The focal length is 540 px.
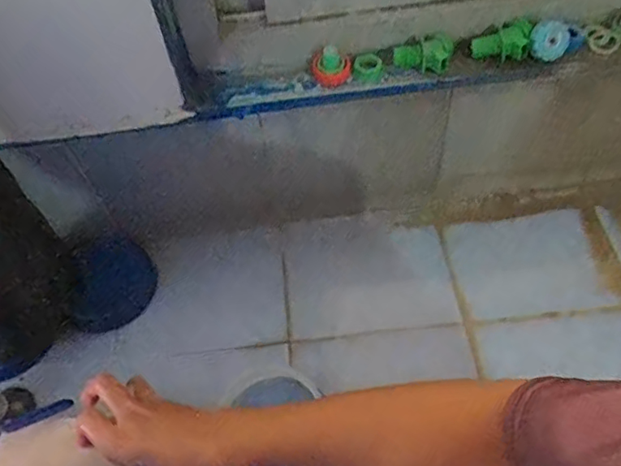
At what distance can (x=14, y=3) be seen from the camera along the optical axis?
0.477 meters

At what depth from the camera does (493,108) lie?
591mm

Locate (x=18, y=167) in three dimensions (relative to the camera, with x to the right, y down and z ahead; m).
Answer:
(-0.305, -0.068, 0.570)

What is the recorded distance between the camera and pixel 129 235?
63.4 centimetres

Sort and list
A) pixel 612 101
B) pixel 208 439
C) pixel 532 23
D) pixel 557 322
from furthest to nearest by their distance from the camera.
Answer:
pixel 612 101, pixel 557 322, pixel 532 23, pixel 208 439

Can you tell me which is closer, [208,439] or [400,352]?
[208,439]

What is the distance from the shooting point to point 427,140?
0.629 metres

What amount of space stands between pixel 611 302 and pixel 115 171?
1.935 ft

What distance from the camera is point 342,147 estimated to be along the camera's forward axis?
606 millimetres

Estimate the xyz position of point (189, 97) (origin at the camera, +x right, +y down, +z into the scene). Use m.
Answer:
(-0.121, -0.136, 0.546)

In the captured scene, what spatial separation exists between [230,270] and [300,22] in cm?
29.4

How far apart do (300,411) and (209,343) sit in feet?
0.774

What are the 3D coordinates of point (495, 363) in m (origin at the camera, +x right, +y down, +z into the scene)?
(0.204, 0.143, 0.600)

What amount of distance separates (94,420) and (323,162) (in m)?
0.352

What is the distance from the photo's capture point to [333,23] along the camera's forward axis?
54.3cm

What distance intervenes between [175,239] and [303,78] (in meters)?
0.242

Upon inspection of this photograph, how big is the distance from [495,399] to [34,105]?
1.638 feet

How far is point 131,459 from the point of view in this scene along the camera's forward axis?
45.9 cm

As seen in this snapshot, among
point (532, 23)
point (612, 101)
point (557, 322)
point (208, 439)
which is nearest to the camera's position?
point (208, 439)

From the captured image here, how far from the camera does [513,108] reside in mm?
600

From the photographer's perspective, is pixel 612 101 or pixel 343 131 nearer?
pixel 343 131

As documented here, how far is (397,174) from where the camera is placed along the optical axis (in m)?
0.662
